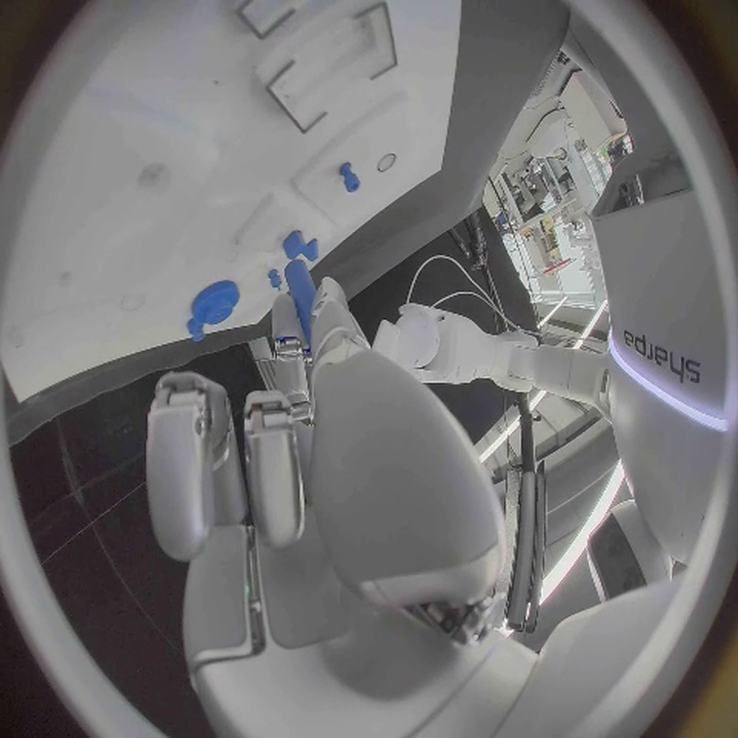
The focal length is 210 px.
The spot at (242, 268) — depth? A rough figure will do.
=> About 20 cm
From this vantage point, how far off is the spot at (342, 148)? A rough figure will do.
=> About 13 cm
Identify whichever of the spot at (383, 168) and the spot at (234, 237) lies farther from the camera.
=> The spot at (383, 168)
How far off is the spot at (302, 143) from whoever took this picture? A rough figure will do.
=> About 11 cm
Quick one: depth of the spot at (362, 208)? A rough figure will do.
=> About 24 cm
